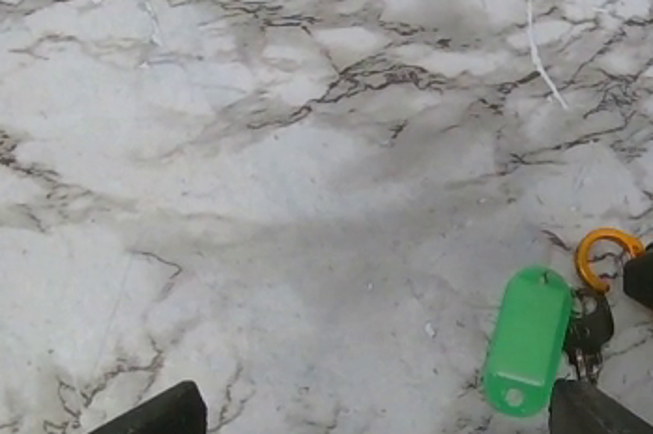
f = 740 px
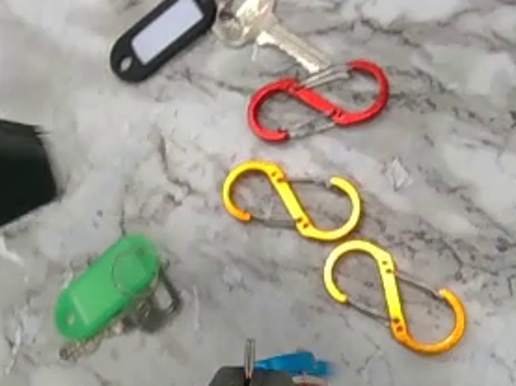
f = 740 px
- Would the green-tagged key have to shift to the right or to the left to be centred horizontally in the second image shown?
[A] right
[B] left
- [A]
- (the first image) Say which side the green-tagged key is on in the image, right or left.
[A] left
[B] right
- [B]
